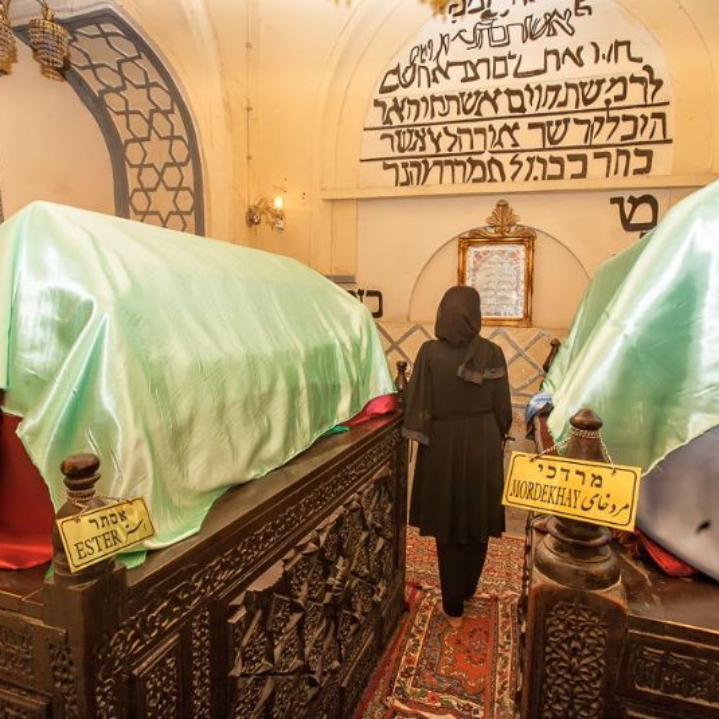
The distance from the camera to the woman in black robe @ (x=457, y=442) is 8.0 feet.
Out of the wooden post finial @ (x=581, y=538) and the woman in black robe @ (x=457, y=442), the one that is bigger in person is the woman in black robe.
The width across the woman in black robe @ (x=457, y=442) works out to 1.4 feet.
